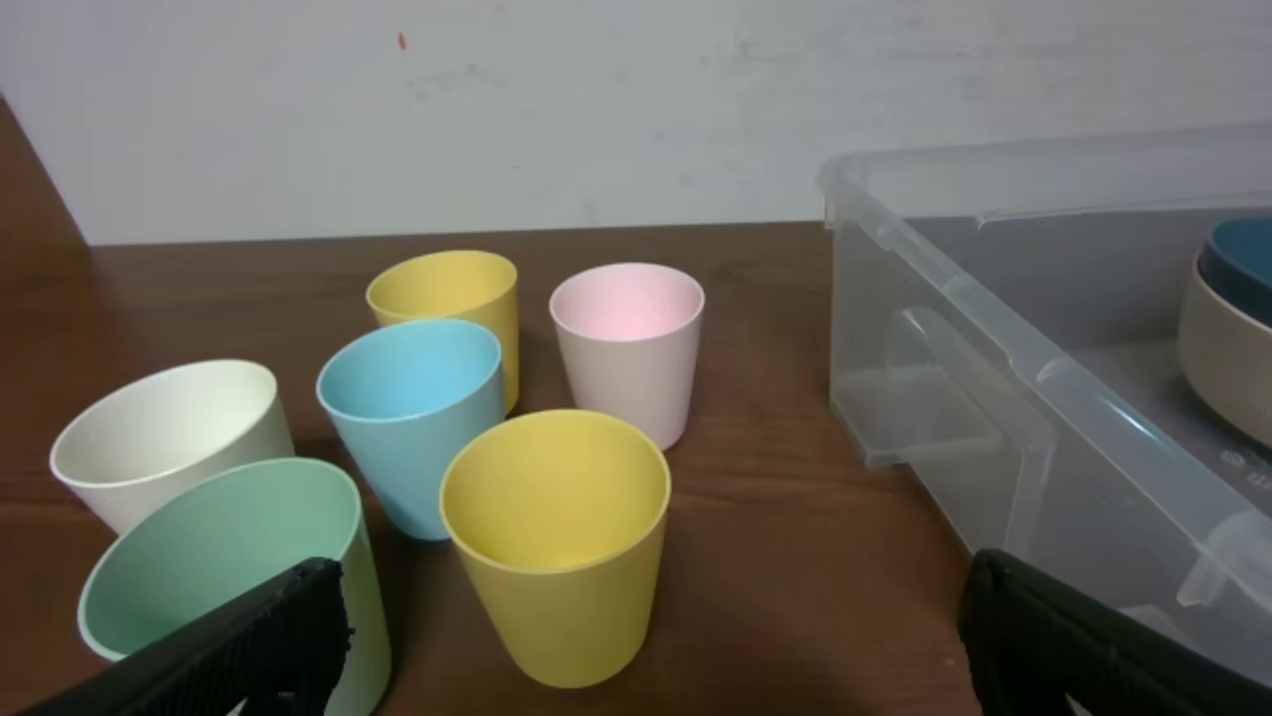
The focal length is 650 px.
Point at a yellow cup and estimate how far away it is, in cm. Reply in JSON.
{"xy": [559, 480], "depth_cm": 25.2}
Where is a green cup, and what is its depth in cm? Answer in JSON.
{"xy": [271, 516], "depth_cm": 23.3}
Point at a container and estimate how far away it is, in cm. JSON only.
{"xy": [1054, 374], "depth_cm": 18.0}
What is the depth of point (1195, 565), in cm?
12.8
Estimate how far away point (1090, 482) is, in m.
0.170
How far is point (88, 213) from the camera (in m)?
0.584
